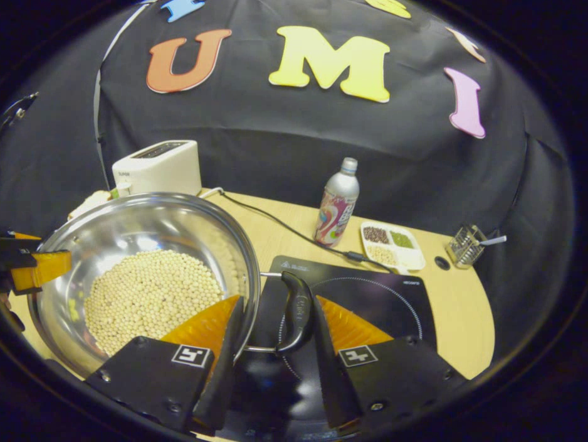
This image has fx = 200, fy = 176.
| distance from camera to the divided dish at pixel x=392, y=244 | 40.9 cm |
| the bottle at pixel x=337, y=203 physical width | 6.4 cm |
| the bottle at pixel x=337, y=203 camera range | 35.7 cm |
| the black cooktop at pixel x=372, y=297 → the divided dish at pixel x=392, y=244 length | 21.6 cm |
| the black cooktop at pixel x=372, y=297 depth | 25.1 cm |
